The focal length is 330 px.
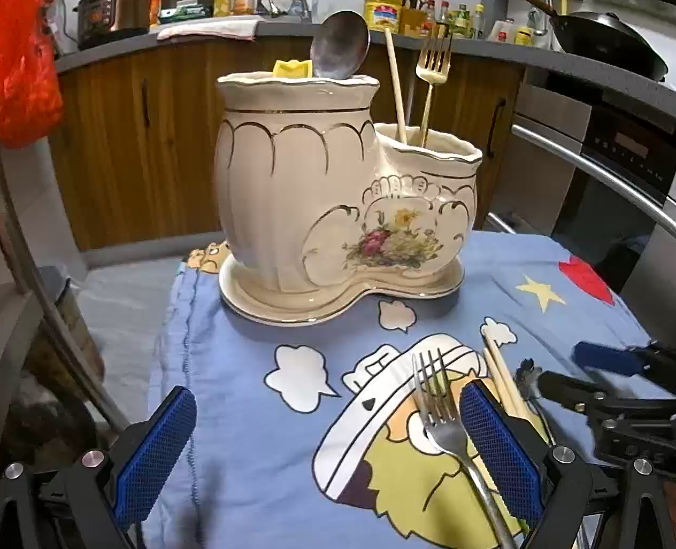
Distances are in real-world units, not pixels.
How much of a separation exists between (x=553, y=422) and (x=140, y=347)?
0.917m

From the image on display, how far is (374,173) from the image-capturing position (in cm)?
16.6

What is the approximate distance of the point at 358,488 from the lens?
0.434 feet

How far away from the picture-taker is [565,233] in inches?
20.77

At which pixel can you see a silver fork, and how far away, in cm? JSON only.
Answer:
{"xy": [442, 424], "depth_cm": 16.4}

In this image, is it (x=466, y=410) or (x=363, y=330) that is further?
(x=363, y=330)

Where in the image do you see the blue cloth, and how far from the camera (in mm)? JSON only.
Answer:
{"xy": [276, 531], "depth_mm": 110}

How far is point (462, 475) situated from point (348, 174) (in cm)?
16.2

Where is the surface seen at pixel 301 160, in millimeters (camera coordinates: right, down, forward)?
(-16, -51, 139)

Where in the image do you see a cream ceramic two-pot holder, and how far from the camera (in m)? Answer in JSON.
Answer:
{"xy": [329, 199], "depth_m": 0.152}

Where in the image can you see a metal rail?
[3, 210]

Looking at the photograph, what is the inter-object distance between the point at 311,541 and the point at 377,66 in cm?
110.6

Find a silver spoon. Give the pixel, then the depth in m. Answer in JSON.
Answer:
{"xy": [341, 44], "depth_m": 0.157}

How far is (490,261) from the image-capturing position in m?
0.301

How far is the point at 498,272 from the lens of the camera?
286 millimetres

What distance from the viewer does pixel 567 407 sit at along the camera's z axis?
0.142 meters

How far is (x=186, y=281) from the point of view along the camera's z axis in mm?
229

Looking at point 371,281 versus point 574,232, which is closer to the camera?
point 371,281

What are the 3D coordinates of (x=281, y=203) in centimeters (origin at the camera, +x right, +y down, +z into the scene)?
(-2.6, -3.3, 14.8)

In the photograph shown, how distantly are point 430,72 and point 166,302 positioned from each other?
94.9cm

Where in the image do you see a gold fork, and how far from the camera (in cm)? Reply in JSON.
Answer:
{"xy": [433, 71], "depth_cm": 22.7}

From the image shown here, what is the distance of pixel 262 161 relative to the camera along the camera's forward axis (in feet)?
0.456
